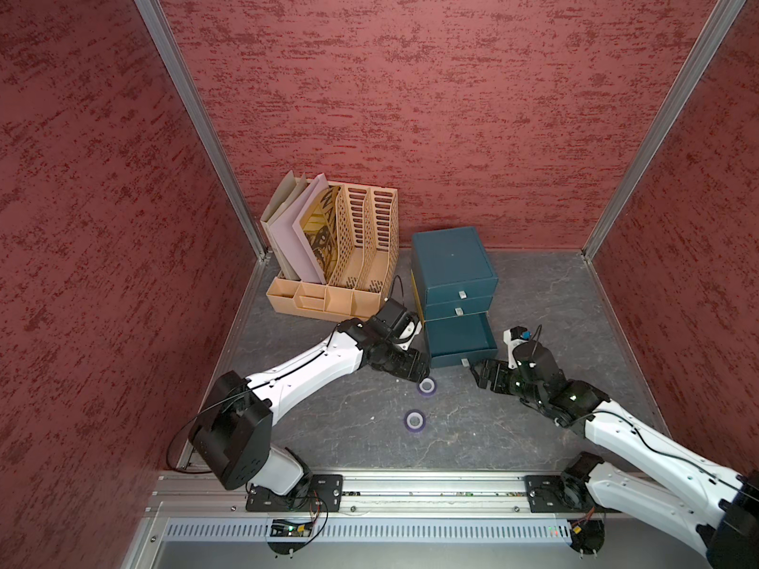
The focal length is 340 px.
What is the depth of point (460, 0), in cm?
70.9
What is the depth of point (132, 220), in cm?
69.2
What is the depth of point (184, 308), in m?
0.857
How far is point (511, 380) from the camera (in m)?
0.710
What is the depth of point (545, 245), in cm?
126.9
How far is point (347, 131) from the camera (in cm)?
93.1
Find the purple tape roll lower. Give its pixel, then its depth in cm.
(414, 420), 85.7 cm
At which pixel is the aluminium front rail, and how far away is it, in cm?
(377, 508), 74.8 cm
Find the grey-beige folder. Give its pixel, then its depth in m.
(289, 192), 0.947 m
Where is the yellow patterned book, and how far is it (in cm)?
(320, 222), 99.1 cm
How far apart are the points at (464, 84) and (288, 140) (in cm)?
49.5
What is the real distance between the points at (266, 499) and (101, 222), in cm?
64.3
